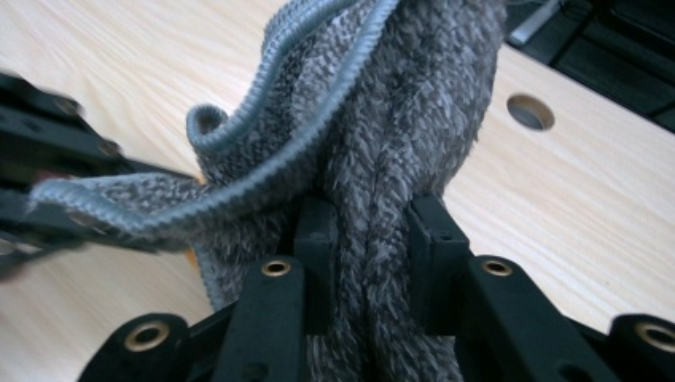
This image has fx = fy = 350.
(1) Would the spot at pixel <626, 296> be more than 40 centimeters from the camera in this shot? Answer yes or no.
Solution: no
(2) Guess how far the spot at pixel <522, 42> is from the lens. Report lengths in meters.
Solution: roughly 1.488 meters
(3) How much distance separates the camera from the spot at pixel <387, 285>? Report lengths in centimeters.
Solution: roughly 8.6 centimeters
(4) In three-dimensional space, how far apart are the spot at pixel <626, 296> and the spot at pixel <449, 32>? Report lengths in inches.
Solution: roughly 10.9 inches
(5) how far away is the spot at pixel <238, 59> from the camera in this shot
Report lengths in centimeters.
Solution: roughly 32.2 centimeters
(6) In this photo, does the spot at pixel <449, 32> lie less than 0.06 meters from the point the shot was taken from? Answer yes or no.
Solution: no
